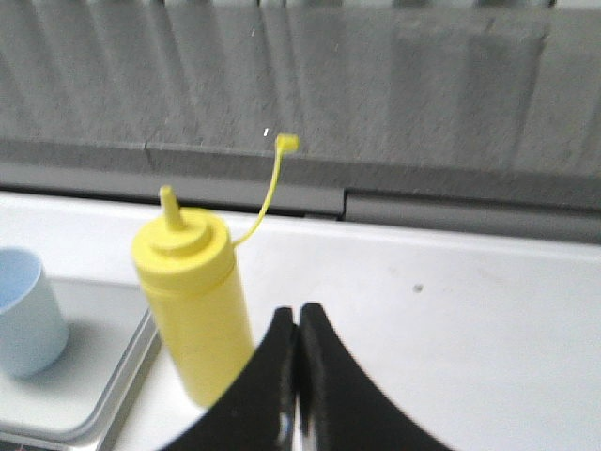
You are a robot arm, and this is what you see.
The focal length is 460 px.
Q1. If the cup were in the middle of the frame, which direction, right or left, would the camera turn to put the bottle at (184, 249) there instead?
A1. right

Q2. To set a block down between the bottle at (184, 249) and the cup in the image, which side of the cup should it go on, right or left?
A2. right

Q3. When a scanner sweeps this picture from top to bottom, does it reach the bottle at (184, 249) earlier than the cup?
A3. yes

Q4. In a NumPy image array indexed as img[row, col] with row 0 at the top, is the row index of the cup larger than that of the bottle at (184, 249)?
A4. yes

